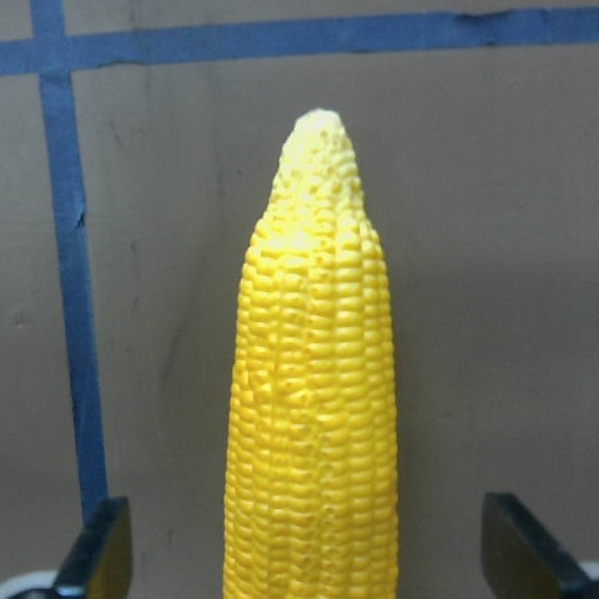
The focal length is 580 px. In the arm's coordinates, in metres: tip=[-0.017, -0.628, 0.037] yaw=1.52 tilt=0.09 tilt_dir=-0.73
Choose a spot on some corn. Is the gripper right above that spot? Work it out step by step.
Corn: pixel (310, 499)
Spot straight below the gripper: (301, 508)
Error right in the picture ≈ 0.002 m
Error up in the picture ≈ 0.009 m
Picture right, in the arm's axes = (cos(yaw), sin(yaw)) = (cos(1.52), sin(1.52)) = (0.051, 0.999)
Picture up, in the arm's axes = (-sin(yaw), cos(yaw)) = (-0.999, 0.051)
Move = error right × picture right + error up × picture up = 0.002 × (0.051, 0.999) + 0.009 × (-0.999, 0.051) = (-0.009, 0.002) m
Target = tip + move = (-0.017, -0.628) + (-0.009, 0.002) = (-0.026, -0.626) m
Length of the move = √((-0.009)² + 0.002²) = 0.009 m
Lined up (within 0.02 m)? 0.009 < 0.02, so yes
